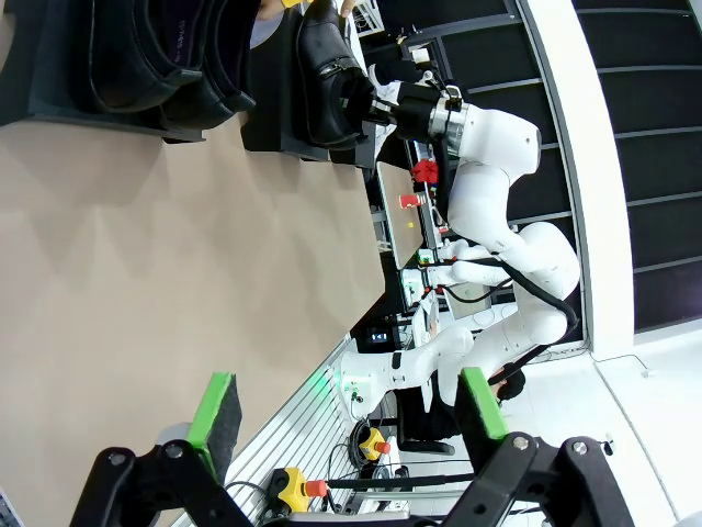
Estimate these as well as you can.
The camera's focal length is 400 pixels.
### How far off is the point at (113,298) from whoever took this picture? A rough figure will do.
Roughly 32 centimeters from the viewpoint.

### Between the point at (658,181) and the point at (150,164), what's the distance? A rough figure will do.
Looks like 500 centimeters.

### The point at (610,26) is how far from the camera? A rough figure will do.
Depth: 328 centimeters.

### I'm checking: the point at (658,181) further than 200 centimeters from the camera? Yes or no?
Yes.

